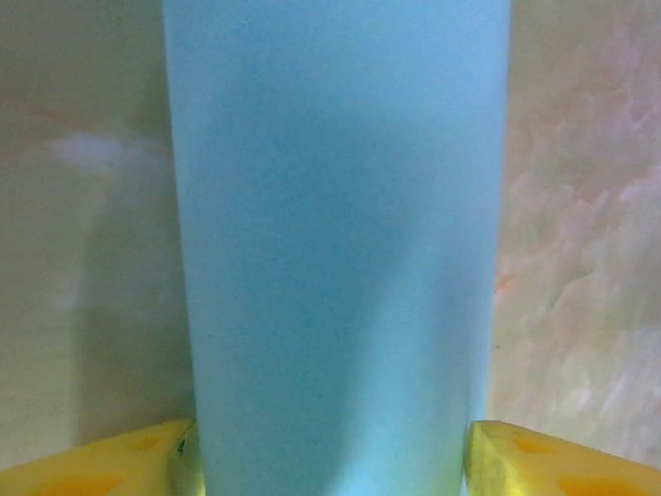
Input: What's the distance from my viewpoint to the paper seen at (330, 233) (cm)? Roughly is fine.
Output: From where the picture was taken, the paper seen at (330, 233) is about 7 cm away.
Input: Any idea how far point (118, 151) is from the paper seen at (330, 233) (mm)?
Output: The paper seen at (330, 233) lies at a distance from point (118, 151) of about 35 mm.
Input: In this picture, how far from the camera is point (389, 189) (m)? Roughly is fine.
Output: Point (389, 189) lies at roughly 0.08 m from the camera.
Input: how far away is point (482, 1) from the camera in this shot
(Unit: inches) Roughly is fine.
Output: Point (482, 1) lies at roughly 3 in from the camera.
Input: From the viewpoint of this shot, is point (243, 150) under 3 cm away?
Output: No.
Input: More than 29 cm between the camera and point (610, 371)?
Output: No.
